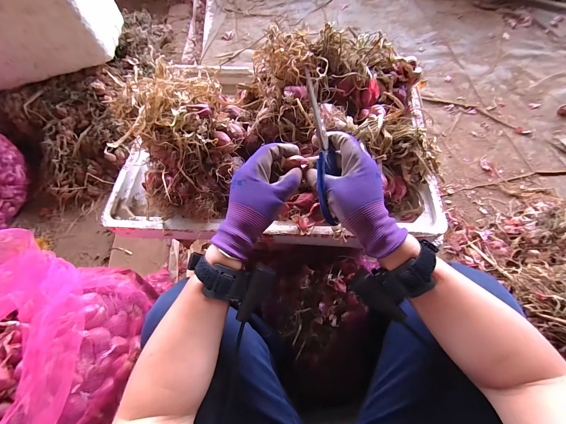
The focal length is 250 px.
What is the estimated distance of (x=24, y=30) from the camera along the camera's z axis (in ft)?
2.773

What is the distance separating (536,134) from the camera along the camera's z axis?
2.898 ft

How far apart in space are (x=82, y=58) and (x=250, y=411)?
1.271 meters

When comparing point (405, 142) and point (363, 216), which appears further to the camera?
point (405, 142)

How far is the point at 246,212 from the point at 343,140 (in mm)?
145

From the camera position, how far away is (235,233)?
0.925ft

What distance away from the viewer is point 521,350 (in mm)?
235

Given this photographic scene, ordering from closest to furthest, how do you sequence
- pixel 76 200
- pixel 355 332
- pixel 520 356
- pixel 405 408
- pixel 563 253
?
pixel 520 356, pixel 405 408, pixel 355 332, pixel 563 253, pixel 76 200

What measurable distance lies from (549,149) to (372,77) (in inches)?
34.77

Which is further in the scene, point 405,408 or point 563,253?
point 563,253

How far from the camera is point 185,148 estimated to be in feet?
1.234

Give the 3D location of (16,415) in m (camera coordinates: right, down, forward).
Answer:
(-0.280, 0.215, 0.261)

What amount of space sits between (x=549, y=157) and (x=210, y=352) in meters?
1.187

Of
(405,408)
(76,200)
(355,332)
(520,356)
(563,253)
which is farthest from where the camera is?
(76,200)

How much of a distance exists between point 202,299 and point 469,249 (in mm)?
784

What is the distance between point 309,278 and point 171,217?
0.300 meters

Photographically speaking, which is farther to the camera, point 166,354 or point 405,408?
point 405,408

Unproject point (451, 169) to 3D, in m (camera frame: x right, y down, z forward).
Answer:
(0.573, -0.144, 0.845)

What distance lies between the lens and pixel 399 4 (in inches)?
48.03

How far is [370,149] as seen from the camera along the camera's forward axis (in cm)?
40.6

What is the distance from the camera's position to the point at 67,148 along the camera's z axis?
0.939 m

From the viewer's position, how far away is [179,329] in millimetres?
261

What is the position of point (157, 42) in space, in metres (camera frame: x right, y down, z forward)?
(-0.599, -0.810, 1.183)
